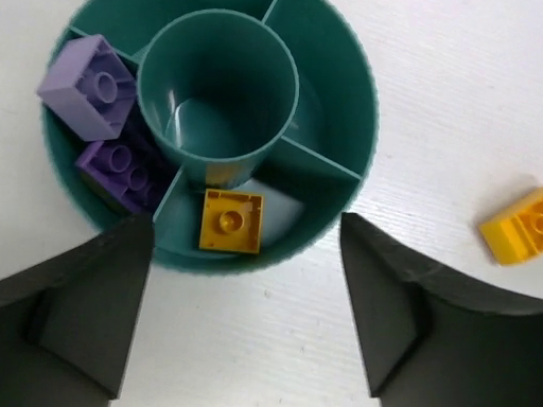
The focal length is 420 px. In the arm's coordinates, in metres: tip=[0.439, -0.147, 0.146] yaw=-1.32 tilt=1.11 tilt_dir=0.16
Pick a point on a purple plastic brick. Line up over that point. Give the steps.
Purple plastic brick: pixel (88, 88)
Where the gripper would land: (225, 235)
Error right in the image ~ -0.062 m
Error up in the image ~ 0.056 m
Image right, in the arm's axes = (cos(yaw), sin(yaw)) = (cos(-1.32), sin(-1.32)) = (0.248, -0.969)
Image up, in the arm's axes = (-sin(yaw), cos(yaw)) = (0.969, 0.248)
Move = error right * image right + error up * image up = -0.062 * (0.248, -0.969) + 0.056 * (0.969, 0.248) = (0.039, 0.074) m
Target = tip + move = (0.439, -0.147) + (0.039, 0.074) = (0.478, -0.073) m
Distance to move = sqrt(0.039**2 + 0.074**2) = 0.084 m
Lined up to begin with (within 0.02 m)? 0.084 >= 0.02, so no
